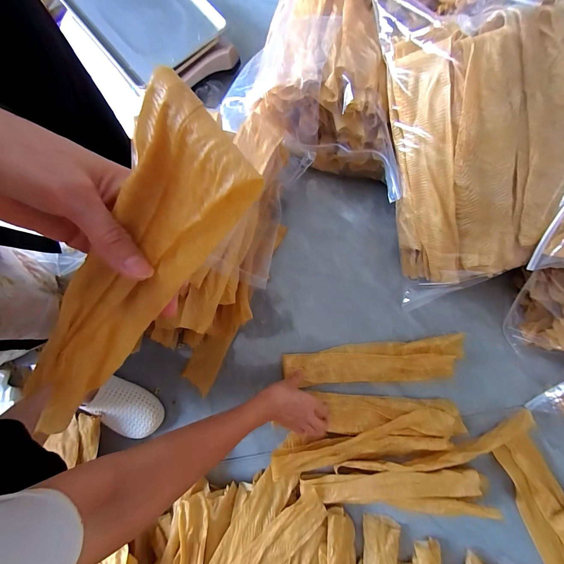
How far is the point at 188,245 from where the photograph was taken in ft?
0.47

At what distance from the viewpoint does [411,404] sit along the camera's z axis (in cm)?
52.0

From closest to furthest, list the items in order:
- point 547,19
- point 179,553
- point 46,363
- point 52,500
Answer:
point 52,500
point 46,363
point 547,19
point 179,553

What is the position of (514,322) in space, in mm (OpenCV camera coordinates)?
(497, 87, 546)

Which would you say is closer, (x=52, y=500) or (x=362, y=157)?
(x=52, y=500)

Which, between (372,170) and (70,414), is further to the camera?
(372,170)

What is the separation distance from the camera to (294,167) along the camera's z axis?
0.51 m

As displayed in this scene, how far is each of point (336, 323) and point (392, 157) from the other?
1.156ft

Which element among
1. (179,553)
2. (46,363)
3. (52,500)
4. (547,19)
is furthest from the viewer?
(179,553)

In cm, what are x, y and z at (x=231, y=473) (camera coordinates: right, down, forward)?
(-10.3, 38.8, 51.6)

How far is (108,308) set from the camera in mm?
189

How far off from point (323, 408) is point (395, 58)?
1.910ft

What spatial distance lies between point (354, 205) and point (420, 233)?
0.602 feet

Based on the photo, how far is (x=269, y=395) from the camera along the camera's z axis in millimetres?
429

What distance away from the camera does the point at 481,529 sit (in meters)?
0.51

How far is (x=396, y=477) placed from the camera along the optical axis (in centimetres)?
47.1

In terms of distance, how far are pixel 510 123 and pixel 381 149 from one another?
0.19 m

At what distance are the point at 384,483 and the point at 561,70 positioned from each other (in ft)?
2.33

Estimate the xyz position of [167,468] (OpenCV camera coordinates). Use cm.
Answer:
(-12.8, 20.8, 28.5)

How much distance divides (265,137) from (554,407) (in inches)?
29.16

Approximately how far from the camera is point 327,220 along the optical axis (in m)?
0.60

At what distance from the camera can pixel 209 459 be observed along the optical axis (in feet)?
1.06
